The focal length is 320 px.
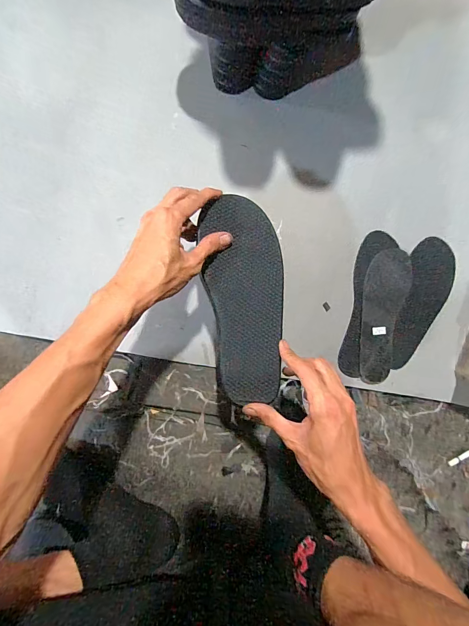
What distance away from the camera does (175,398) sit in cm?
50.3

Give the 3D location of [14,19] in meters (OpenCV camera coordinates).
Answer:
(-0.385, -0.512, 0.559)

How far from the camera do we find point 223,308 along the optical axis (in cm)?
39.5

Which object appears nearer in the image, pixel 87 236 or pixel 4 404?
pixel 4 404

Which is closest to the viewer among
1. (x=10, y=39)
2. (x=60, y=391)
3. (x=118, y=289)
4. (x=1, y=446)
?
(x=1, y=446)

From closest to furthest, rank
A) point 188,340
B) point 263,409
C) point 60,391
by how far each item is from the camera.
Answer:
point 60,391
point 263,409
point 188,340

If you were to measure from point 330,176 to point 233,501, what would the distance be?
1.856 feet

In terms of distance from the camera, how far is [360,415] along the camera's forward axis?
0.552 m

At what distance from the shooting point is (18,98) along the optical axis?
541 mm

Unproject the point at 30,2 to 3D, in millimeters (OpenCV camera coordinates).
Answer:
(-358, -547, 564)

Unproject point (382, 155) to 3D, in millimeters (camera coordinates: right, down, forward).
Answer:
(258, -274, 559)

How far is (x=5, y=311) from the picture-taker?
0.522m

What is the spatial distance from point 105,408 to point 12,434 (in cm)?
28.4

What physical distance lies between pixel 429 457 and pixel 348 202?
1.522 ft

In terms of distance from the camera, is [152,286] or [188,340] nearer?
[152,286]

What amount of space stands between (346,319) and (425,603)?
1.208 ft

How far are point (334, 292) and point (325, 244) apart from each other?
8.2 cm

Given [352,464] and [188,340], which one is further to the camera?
[188,340]

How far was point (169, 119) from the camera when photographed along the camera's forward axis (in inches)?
21.50

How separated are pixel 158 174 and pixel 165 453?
46.1cm

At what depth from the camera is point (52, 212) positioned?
0.524 m

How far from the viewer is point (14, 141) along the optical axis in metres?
0.530

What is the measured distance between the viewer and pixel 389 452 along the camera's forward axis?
0.548 meters
